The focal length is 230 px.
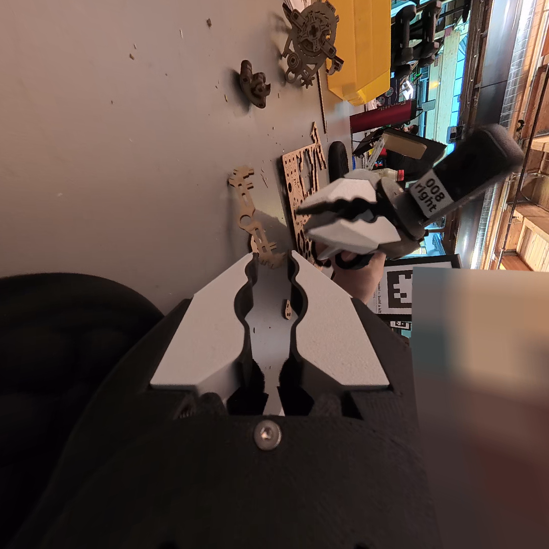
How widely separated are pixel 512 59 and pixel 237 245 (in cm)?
665.4

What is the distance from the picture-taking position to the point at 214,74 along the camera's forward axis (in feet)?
0.489

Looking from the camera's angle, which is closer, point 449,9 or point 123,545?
point 123,545

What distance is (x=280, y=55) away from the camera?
0.239m

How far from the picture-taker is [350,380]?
6.5 centimetres

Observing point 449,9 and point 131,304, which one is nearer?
point 131,304

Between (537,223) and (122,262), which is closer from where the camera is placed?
(122,262)

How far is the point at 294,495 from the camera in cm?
4.2

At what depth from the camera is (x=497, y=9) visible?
3.917 metres

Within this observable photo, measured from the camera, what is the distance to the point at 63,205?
0.080 metres

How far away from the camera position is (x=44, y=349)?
0.205 feet

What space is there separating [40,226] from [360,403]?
0.110 metres

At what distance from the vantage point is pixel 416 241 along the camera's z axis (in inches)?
8.83

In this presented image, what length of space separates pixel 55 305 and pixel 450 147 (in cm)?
675.6

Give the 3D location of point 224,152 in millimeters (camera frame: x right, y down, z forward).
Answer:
(-35, -83, 158)

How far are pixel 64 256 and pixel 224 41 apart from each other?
0.579ft

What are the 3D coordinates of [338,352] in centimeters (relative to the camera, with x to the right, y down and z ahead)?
(2.0, 2.4, 7.3)

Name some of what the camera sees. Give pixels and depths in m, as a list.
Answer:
- grey table [119, 148]: 0.096 m
